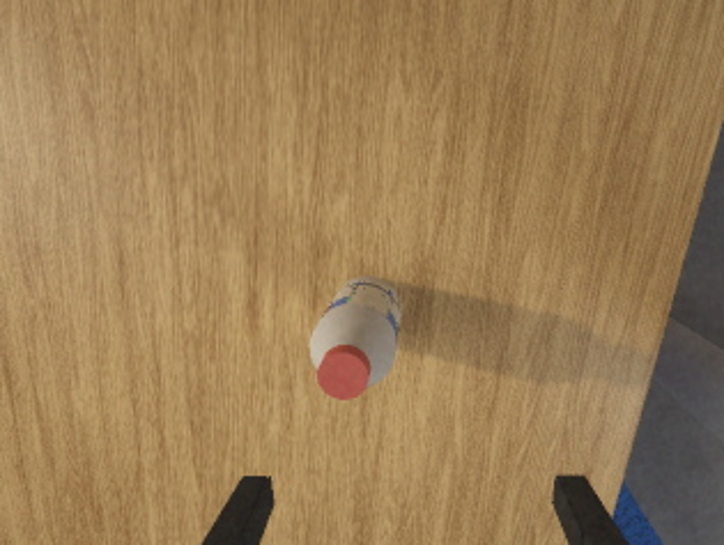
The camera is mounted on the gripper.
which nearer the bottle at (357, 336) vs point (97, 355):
the bottle at (357, 336)
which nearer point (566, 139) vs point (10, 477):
point (566, 139)
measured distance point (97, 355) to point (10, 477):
0.171 metres
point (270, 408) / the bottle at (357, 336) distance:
0.188 metres
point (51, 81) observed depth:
0.407 metres
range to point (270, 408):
0.446 metres
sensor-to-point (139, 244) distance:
0.427 metres
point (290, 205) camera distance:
0.405 metres
